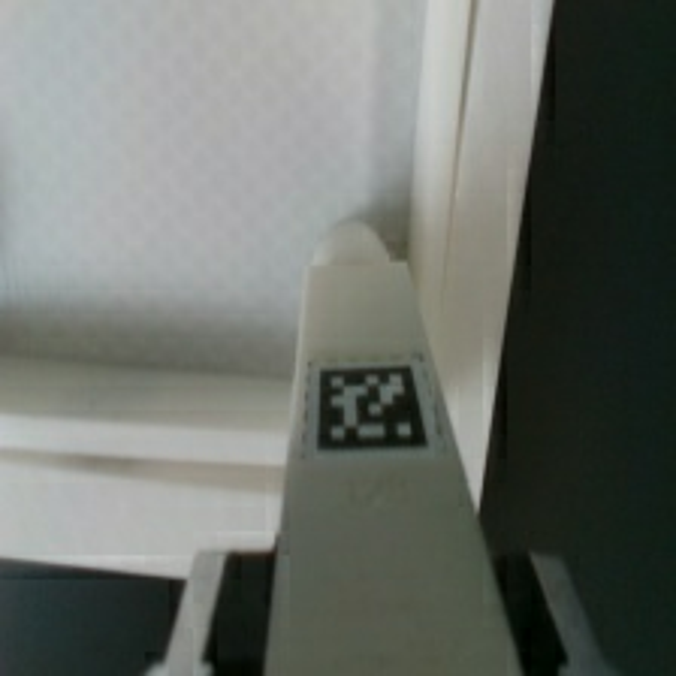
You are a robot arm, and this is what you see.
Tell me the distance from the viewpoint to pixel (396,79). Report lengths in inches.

6.3 inches

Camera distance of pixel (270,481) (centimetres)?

16.2 centimetres

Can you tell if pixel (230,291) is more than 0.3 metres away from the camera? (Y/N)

N

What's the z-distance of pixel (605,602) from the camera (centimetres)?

21.0 centimetres

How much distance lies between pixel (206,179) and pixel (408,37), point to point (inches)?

2.9 inches

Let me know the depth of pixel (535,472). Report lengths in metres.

0.194 metres

